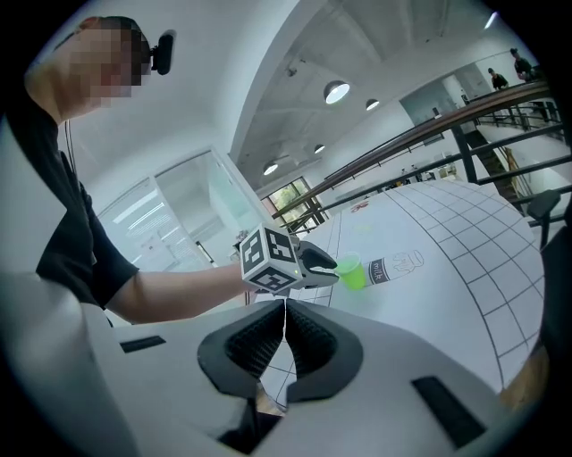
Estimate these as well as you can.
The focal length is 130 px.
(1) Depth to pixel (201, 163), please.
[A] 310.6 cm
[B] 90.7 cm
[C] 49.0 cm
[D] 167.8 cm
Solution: [D] 167.8 cm
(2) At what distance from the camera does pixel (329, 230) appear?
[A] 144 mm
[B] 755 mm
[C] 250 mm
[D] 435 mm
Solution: [B] 755 mm
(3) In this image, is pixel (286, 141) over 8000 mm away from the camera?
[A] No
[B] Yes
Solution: [A] No
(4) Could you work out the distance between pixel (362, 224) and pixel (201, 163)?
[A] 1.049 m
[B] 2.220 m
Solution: [B] 2.220 m
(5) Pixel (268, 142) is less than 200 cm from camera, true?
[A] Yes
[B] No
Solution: [B] No
